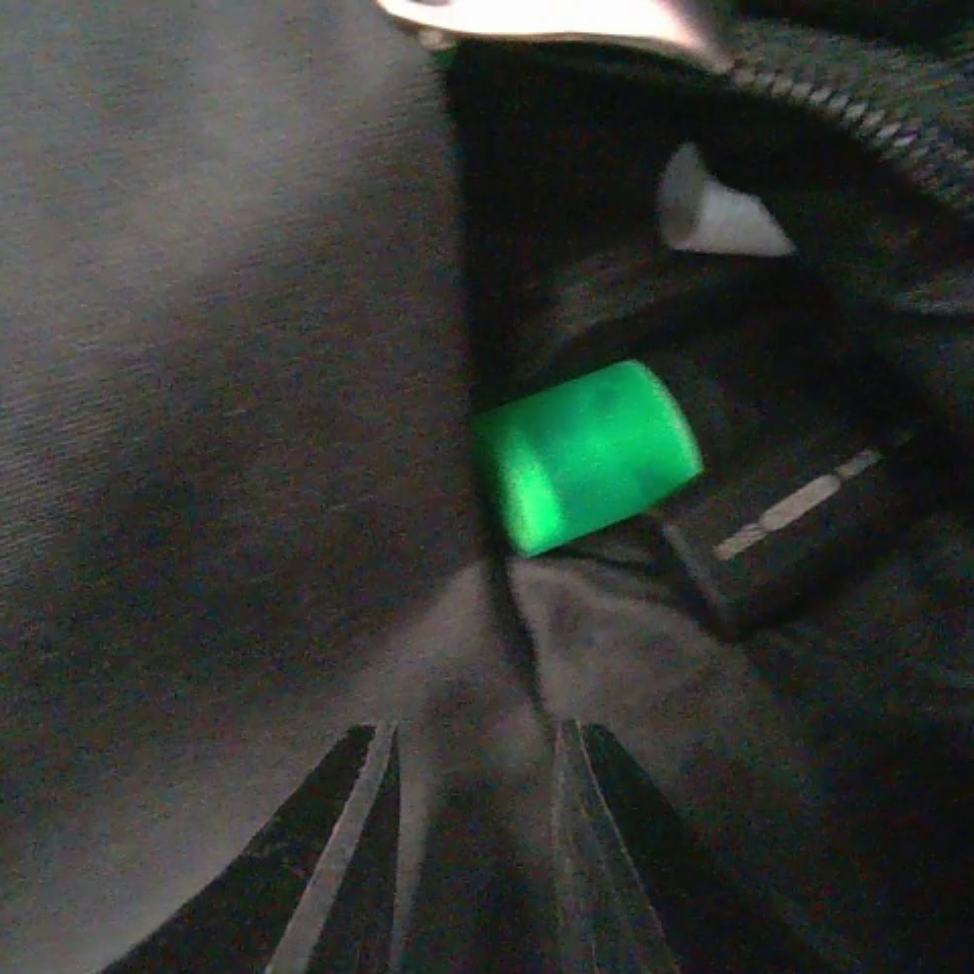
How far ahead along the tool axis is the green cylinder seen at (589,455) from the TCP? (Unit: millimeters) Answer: approximately 59 mm
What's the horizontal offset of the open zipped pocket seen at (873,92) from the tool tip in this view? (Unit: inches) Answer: 1.3 in right
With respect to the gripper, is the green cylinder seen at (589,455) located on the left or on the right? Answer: right
